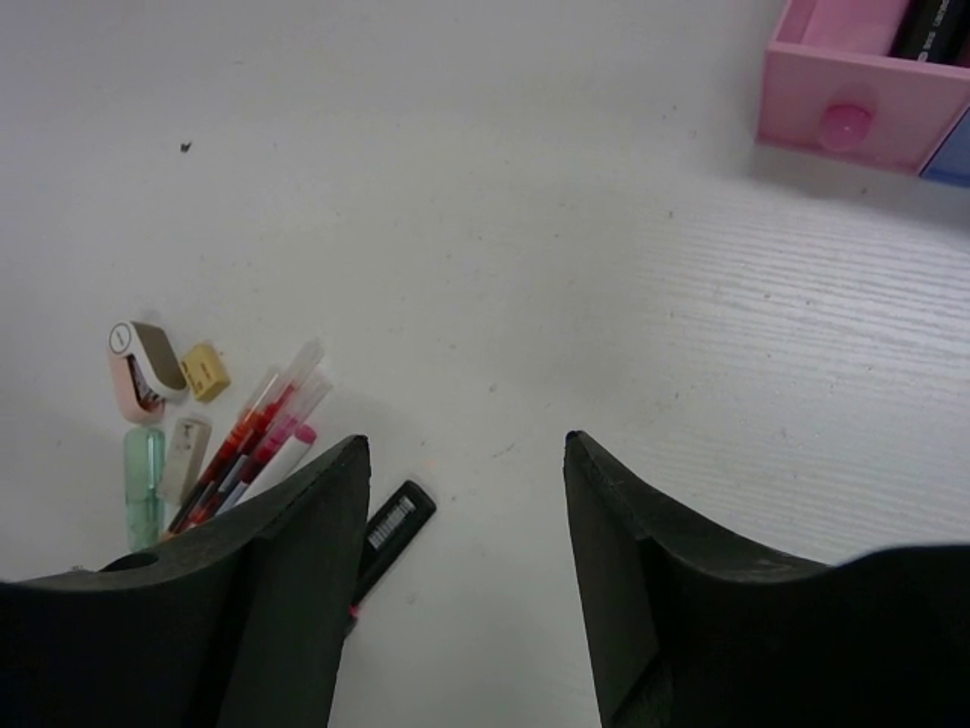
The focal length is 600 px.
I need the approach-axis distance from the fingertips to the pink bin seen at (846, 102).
15.5 cm

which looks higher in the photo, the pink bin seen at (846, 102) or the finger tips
the pink bin seen at (846, 102)

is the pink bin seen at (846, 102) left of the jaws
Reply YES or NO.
NO

